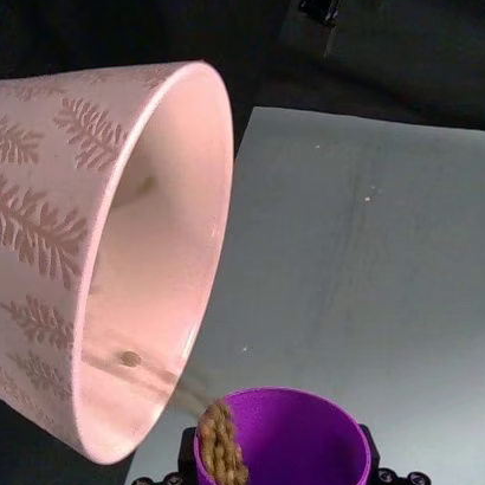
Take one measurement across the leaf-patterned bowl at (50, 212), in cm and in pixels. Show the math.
Real size ≈ 9.8 cm
Edge pixels: (3, 399), (85, 71)
Size in the image = √((85 - 3)² + (399 - 71)²) = 338 px
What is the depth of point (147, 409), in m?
0.185
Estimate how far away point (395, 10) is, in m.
0.767
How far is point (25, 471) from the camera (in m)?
0.266
